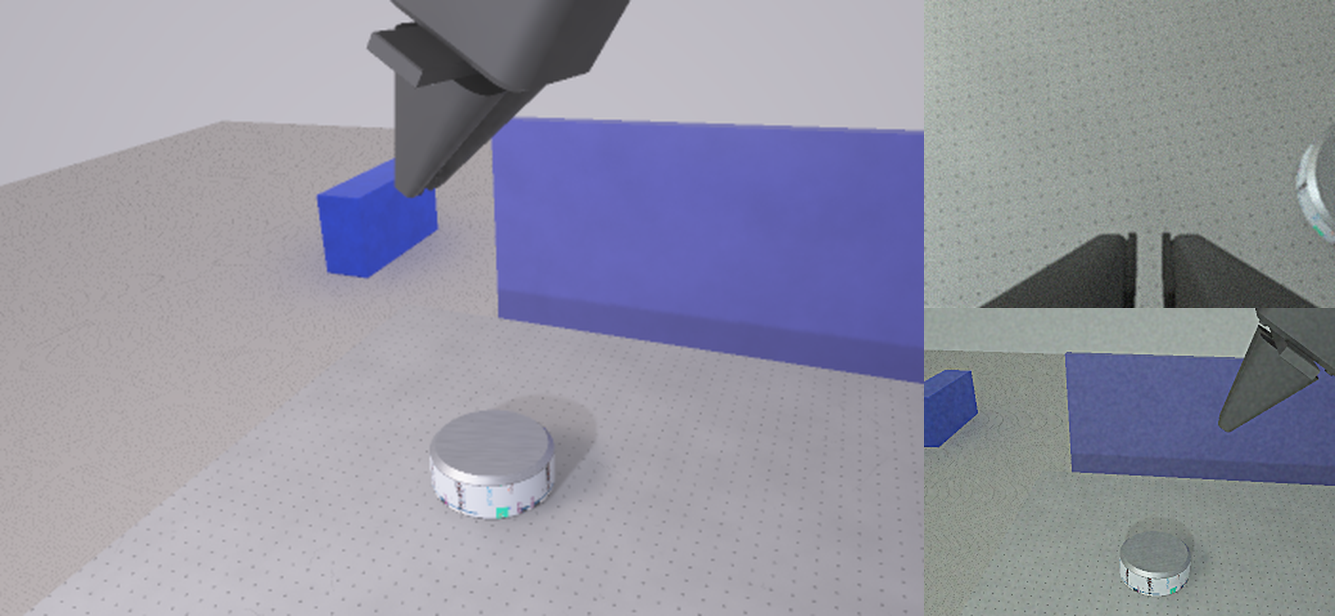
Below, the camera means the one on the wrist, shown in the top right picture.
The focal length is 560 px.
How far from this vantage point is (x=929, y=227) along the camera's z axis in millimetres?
377

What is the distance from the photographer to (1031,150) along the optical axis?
0.39m

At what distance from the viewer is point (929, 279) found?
1.208 feet

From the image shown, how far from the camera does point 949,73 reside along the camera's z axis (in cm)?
40.4

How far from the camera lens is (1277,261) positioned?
1.177 feet

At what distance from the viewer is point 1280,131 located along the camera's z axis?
37.9 cm

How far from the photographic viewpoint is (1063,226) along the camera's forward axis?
1.220ft

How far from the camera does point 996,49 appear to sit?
0.41m

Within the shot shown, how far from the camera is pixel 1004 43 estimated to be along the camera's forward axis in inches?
16.03

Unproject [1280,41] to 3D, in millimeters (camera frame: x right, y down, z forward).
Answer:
(109, -81, 396)
